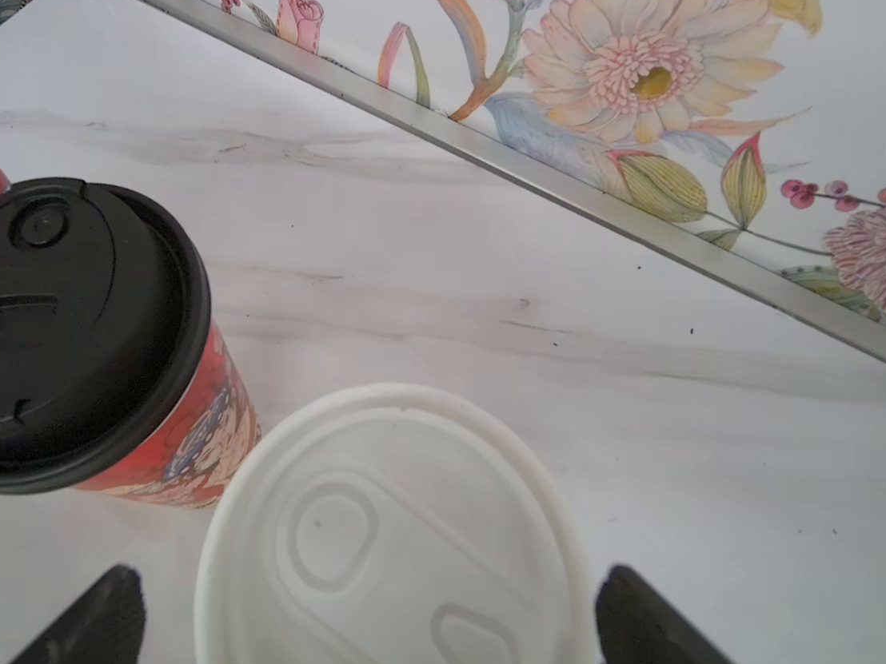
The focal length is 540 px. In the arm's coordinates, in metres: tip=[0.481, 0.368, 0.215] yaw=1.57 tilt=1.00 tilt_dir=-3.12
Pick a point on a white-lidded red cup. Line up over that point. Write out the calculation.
White-lidded red cup: at (398, 583)
Where the gripper would land: (371, 606)
Offset right in the image ≈ 0.006 m
Offset up in the image ≈ 0.004 m
Image right, in the arm's axes = (cos(yaw), sin(yaw)) = (cos(1.57), sin(1.57)) = (0.001, 1.000)
Image up, in the arm's axes = (-sin(yaw), cos(yaw)) = (-1.000, 0.001)
Move = offset right * image right + offset up * image up = 0.006 * (0.001, 1.000) + 0.004 * (-1.000, 0.001) = (-0.004, 0.006) m
Goal = tip + move = (0.481, 0.368) + (-0.004, 0.006) = (0.477, 0.374) m
Distance to move = sqrt((-0.004)^2 + 0.006^2) = 0.007 m
Lined up before the move (within 0.02 m)? 0.007 < 0.02, so yes
